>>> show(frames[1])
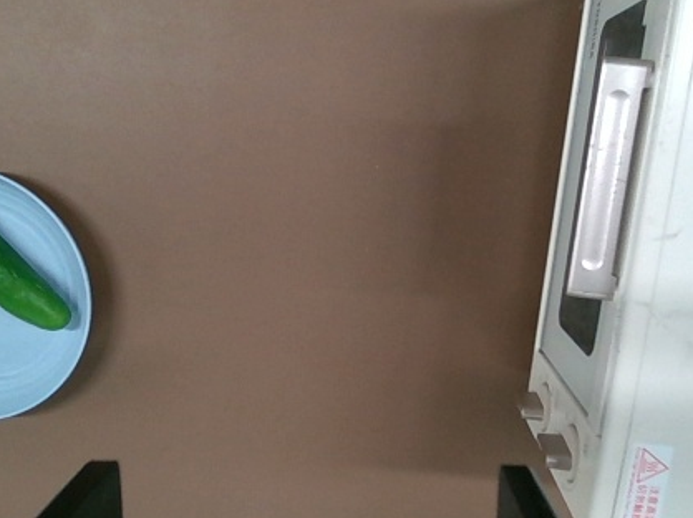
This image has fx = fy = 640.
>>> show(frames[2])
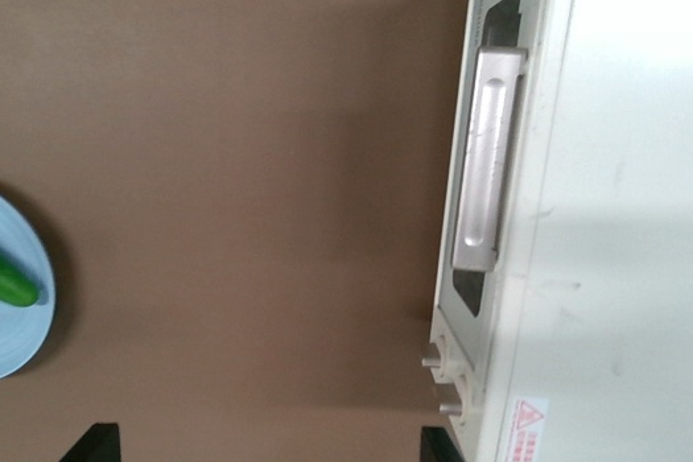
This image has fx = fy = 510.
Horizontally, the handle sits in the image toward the right.
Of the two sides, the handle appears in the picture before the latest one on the right.
